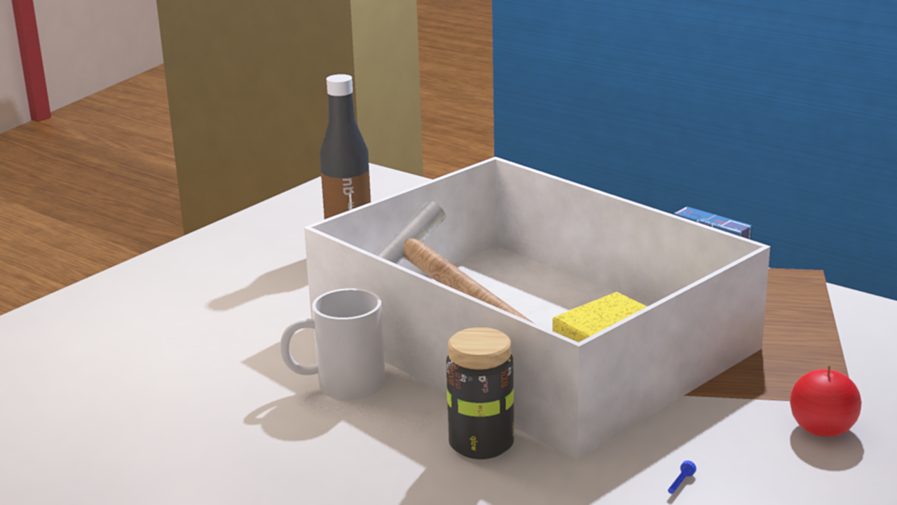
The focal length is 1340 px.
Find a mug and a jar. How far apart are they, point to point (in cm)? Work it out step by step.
Mug: at (343, 344), depth ≈ 134.0 cm
Jar: at (480, 393), depth ≈ 122.3 cm
Gap in the image plane ≈ 13.9 cm
Depth gap = 134.0 - 122.3 = 11.7 cm
Distance = √(gap in the image plane² + depth gap²) = √(13.9² + 11.7²) = 18.2 cm
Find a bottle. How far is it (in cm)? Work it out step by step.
Pixel: (343, 153)
Opposite edges: (321, 148), (365, 145)
Apparent size = √((365 - 321)² + (148 - 145)²) = 44 px
True size ≈ 5.3 cm
Depth = focal length × true size / apparent size = 1340 × 5.3 / 44 = 161.4 cm
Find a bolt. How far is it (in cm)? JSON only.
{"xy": [685, 471], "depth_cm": 121.5}
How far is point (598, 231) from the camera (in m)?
1.560
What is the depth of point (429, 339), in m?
1.366
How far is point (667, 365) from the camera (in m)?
1.318
